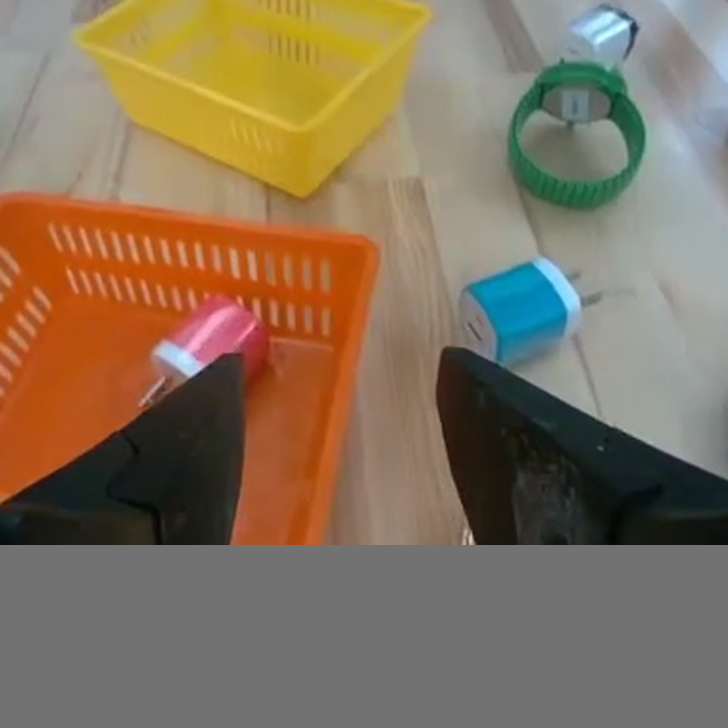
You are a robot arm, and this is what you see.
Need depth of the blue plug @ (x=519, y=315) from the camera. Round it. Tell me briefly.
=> The camera is 24 cm from the blue plug @ (x=519, y=315).
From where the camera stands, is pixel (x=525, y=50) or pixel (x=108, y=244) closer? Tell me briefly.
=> Pixel (x=108, y=244) is nearer.
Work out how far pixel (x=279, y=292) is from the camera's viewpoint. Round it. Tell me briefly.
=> It's 24 cm away.
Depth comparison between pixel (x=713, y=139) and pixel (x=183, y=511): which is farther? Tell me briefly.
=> Pixel (x=713, y=139) is farther.
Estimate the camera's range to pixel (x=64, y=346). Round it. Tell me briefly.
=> Close to 25 cm.
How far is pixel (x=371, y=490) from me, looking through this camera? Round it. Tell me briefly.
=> The camera is 22 cm from pixel (x=371, y=490).
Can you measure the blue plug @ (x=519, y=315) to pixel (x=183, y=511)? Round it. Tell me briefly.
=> My estimate is 19 cm.
